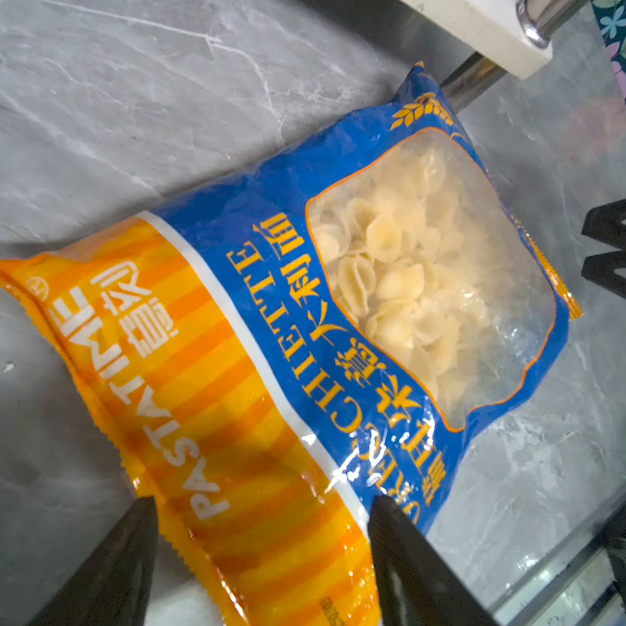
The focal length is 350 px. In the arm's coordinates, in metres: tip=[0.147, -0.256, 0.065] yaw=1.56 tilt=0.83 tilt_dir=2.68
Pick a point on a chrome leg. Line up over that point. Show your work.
Chrome leg: at (469, 75)
Where the gripper would land: (243, 506)
Offset right in the image ≈ 0.165 m
Offset up in the image ≈ 0.237 m
Image right, in the arm's axes = (cos(yaw), sin(yaw)) = (cos(1.56), sin(1.56)) = (0.011, 1.000)
Image up, in the arm's axes = (-sin(yaw), cos(yaw)) = (-1.000, 0.011)
Move = offset right × image right + offset up × image up = 0.165 × (0.011, 1.000) + 0.237 × (-1.000, 0.011) = (-0.235, 0.168) m
New position = tip + move = (0.147, -0.256) + (-0.235, 0.168) = (-0.088, -0.088) m
Length of the move = √((-0.235)² + 0.168²) = 0.289 m
Lined up to begin with (within 0.02 m)? 0.289 ≥ 0.02, so no
